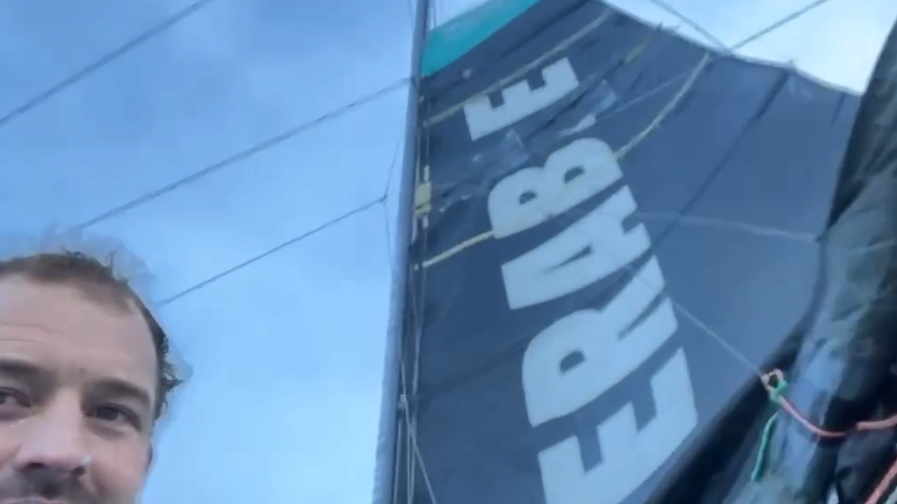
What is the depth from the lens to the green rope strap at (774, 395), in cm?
96.3
